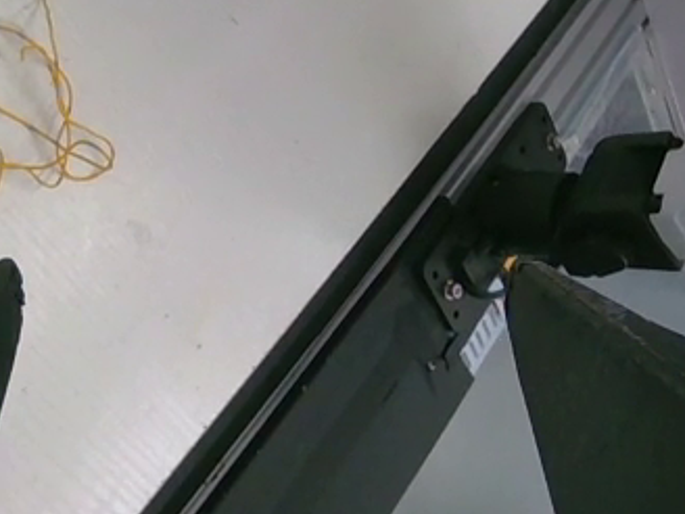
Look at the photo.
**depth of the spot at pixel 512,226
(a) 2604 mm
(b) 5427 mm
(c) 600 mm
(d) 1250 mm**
c

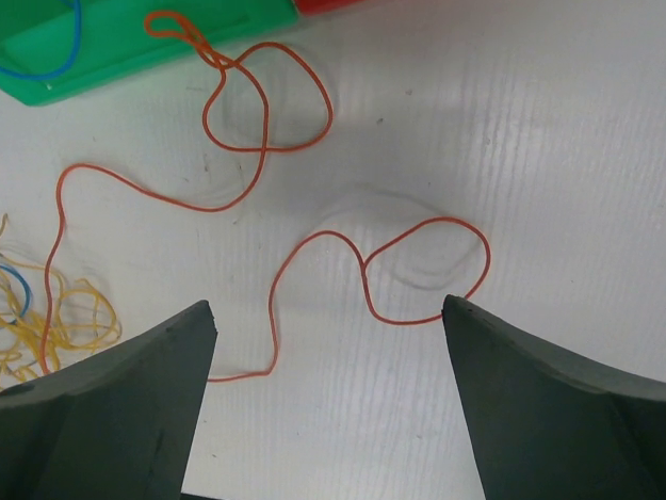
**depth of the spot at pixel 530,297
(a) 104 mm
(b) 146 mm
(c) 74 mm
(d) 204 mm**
d

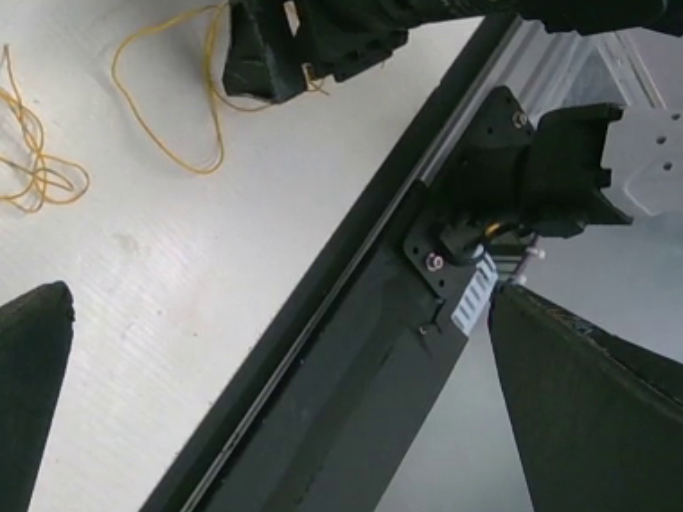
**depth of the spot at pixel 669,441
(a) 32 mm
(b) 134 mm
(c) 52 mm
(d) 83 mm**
d

